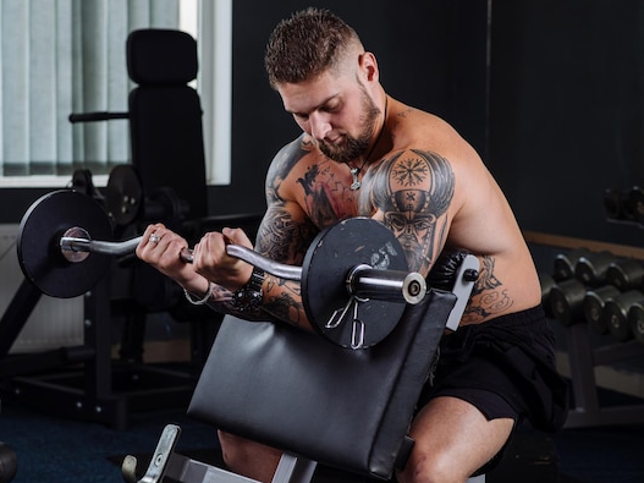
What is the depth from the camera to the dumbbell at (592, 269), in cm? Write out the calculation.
Edges: (575, 263), (612, 263)
Real size parallel to the image plane ≈ 12.2 cm
Apparent size = 612 − 575 = 37 px
Focal length ≈ 1230 px
Distance from the camera = focal length × real size ÷ apparent size = 1230 × 12.2 ÷ 37 = 405.6 cm
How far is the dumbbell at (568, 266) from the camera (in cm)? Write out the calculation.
Edges: (556, 254), (589, 254)
Real size parallel to the image plane ≈ 10.7 cm
Apparent size = 589 − 556 = 33 px
Distance from the camera = focal length × real size ÷ apparent size = 1230 × 10.7 ÷ 33 = 398.8 cm
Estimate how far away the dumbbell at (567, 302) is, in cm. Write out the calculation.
Edges: (568, 279), (568, 326)
Real size parallel to the image plane ≈ 14.9 cm
Apparent size = 326 − 279 = 47 px
Distance from the camera = focal length × real size ÷ apparent size = 1230 × 14.9 ÷ 47 = 389.9 cm
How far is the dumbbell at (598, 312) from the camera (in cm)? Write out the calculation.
Edges: (609, 284), (593, 328)
Real size parallel to the image plane ≈ 14.6 cm
Apparent size = √((609 − 593)² + (328 − 284)²) = 47 px
Distance from the camera = focal length × real size ÷ apparent size = 1230 × 14.6 ÷ 47 = 382.1 cm
